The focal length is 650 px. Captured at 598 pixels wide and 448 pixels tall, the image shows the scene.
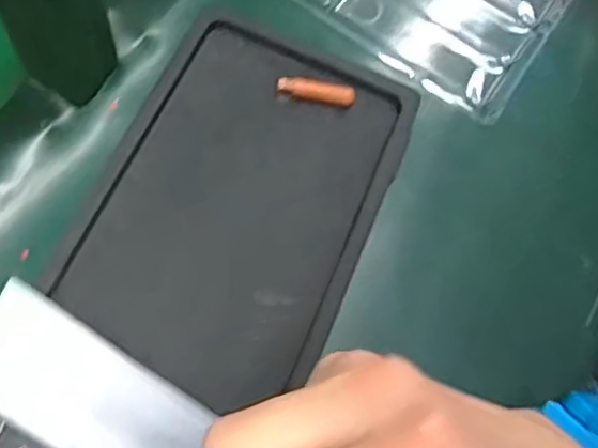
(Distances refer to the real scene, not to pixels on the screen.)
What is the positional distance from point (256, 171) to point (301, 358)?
0.377 feet

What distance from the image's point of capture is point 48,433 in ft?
1.104

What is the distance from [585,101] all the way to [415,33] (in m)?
0.124

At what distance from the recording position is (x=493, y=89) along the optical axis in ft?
1.488

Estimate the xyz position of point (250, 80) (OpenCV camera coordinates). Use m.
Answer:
(-0.032, -0.095, 0.417)

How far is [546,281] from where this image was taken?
416 mm

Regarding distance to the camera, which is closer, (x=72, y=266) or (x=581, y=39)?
(x=72, y=266)

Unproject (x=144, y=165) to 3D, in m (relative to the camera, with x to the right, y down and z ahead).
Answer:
(-0.095, -0.036, 0.387)

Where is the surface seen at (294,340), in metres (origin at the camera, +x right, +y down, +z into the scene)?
(-0.004, 0.063, 0.365)

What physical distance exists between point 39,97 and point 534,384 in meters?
0.349

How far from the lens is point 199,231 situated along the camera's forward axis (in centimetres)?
38.2

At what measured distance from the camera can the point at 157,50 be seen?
0.411 meters

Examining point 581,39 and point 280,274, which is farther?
point 581,39

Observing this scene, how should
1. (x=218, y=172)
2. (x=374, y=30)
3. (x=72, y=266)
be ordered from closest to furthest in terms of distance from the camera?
(x=72, y=266) → (x=218, y=172) → (x=374, y=30)

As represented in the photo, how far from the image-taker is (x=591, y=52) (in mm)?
473

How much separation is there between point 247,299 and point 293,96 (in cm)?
13.5

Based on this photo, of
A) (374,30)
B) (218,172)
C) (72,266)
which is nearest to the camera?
(72,266)

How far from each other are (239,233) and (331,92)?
0.357 feet

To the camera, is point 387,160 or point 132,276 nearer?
point 132,276

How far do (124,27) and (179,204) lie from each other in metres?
0.134

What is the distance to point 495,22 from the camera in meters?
0.465

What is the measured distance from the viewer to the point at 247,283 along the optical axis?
37.5cm

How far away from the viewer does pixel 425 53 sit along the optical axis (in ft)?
1.474
